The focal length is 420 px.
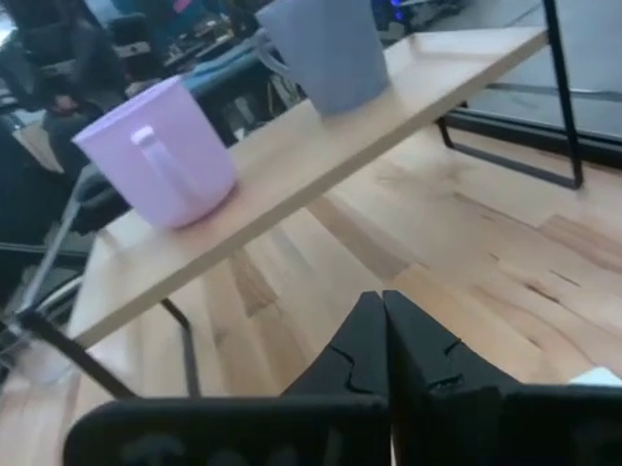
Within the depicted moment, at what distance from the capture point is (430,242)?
41.1 cm

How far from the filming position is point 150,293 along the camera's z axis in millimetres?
276

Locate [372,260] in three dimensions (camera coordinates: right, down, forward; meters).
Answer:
(0.064, 0.029, 0.433)

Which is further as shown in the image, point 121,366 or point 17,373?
point 17,373

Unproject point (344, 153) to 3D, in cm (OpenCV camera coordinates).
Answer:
(2.4, -5.6, 29.5)

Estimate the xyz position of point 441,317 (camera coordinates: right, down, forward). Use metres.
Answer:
(0.105, 0.068, 0.332)

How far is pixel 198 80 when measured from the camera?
1063 mm

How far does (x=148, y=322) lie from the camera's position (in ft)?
1.83

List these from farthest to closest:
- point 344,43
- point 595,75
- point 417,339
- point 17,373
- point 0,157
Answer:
1. point 0,157
2. point 595,75
3. point 17,373
4. point 344,43
5. point 417,339

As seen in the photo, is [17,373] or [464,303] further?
[17,373]

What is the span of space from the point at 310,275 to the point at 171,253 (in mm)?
192

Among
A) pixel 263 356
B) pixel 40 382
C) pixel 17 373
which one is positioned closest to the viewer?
pixel 263 356

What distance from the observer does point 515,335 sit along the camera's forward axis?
28.8 centimetres

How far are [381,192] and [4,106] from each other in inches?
16.39

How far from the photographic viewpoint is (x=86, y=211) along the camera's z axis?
37.47 inches

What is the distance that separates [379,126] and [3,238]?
616 millimetres

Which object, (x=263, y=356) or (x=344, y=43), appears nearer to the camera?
(x=344, y=43)

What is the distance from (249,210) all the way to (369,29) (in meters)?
0.18

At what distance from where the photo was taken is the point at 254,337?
1.405 feet

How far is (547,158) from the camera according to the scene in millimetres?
421

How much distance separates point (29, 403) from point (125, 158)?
0.44 metres

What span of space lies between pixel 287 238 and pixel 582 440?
1.717ft

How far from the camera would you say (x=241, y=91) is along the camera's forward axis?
1.09 metres
